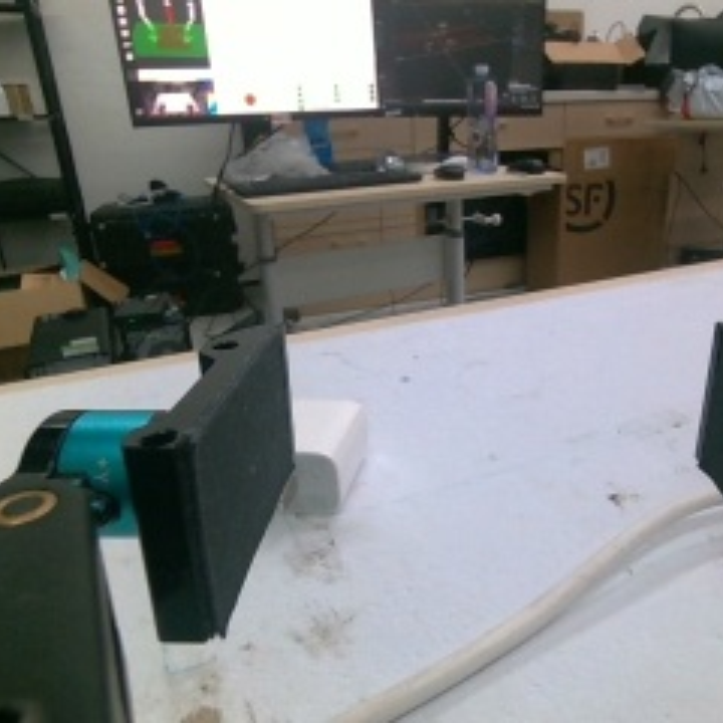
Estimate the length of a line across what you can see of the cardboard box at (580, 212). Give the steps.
Actual size ≈ 57.7 cm
Edge pixels: (531, 212), (667, 212)
Size in pixels = 667 - 531 = 136 px
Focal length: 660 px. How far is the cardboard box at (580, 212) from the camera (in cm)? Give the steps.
Distance = focal length × actual size / size in pixels = 660 × 57.7 / 136 = 280.0 cm
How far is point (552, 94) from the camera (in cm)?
244.1
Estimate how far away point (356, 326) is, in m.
0.48
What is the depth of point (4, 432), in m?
0.33
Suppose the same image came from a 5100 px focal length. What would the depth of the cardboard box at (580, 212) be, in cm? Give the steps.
Distance = focal length × actual size / size in pixels = 5100 × 57.7 / 136 = 2163.8 cm
